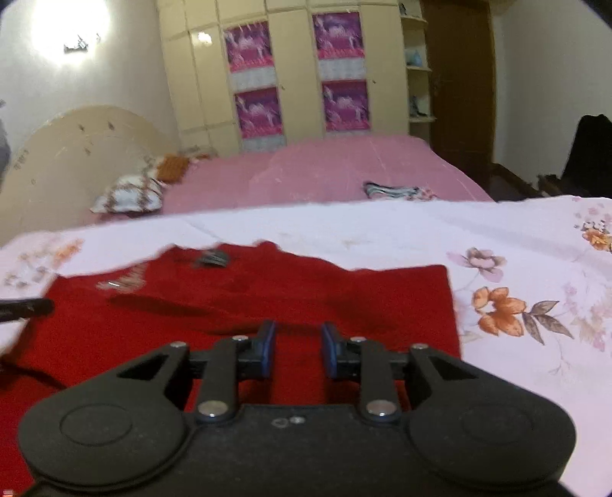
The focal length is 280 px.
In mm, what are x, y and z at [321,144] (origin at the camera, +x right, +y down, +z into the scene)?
(133, -736, 1675)

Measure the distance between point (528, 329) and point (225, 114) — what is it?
258.4 cm

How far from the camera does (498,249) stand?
245 millimetres

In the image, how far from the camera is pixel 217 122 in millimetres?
2251

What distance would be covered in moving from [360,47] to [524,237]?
229.6 centimetres

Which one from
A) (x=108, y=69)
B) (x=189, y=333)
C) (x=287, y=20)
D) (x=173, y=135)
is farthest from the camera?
(x=173, y=135)

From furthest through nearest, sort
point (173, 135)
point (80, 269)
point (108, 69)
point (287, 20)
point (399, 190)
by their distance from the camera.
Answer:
point (173, 135)
point (287, 20)
point (108, 69)
point (399, 190)
point (80, 269)

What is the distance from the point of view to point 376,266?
0.831ft

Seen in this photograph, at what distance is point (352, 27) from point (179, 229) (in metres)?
2.306

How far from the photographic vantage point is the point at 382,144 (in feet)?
5.122

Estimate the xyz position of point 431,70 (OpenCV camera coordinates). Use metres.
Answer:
(1.231, -1.796, 2.024)

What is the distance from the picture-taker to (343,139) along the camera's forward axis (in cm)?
171.3

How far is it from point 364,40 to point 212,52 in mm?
1268

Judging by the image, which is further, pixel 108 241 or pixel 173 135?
pixel 173 135

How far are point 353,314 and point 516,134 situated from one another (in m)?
3.163

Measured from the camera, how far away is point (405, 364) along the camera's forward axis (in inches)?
3.40

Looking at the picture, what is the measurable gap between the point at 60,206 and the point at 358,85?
7.482ft

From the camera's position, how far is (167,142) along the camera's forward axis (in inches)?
81.83

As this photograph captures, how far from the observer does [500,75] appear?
1.927m

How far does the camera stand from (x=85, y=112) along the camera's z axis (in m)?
1.160

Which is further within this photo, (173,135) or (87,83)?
(173,135)

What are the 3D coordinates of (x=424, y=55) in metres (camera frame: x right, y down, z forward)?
(1.196, -1.989, 2.016)

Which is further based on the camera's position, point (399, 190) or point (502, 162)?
point (502, 162)
